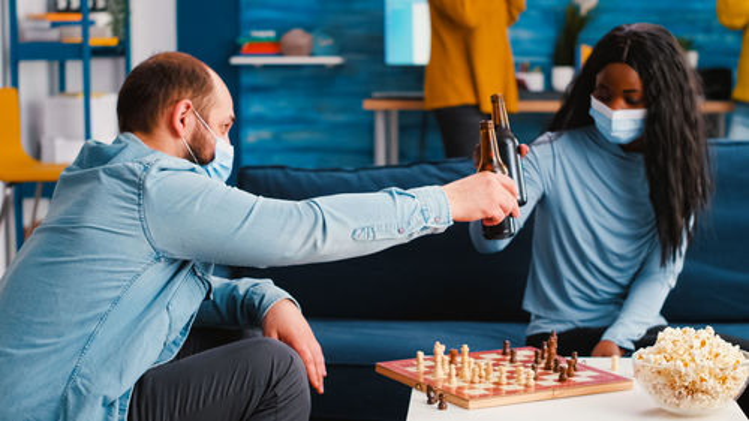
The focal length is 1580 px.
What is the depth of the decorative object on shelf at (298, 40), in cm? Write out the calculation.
Opposite edges: (279, 42), (313, 42)
True size ~ 15.5 cm
Size in the image = 313 - 279 = 34 px
Distance from the camera = focal length * true size / size in the image = 1580 * 15.5 / 34 = 720.3 cm
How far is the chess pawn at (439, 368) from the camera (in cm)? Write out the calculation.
Opposite edges: (440, 355), (440, 379)
True size ~ 4.1 cm
Size in the image = 379 - 355 = 24 px
Distance from the camera = focal length * true size / size in the image = 1580 * 4.1 / 24 = 269.9 cm
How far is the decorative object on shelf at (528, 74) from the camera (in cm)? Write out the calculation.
Opposite edges: (530, 61), (530, 91)
True size ~ 13.3 cm
Size in the image = 91 - 61 = 30 px
Distance from the camera = focal length * true size / size in the image = 1580 * 13.3 / 30 = 700.5 cm
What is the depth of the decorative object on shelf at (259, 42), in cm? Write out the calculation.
Opposite edges: (239, 42), (279, 41)
True size ~ 18.8 cm
Size in the image = sqrt((279 - 239)**2 + (42 - 41)**2) = 40 px
Distance from the camera = focal length * true size / size in the image = 1580 * 18.8 / 40 = 742.6 cm
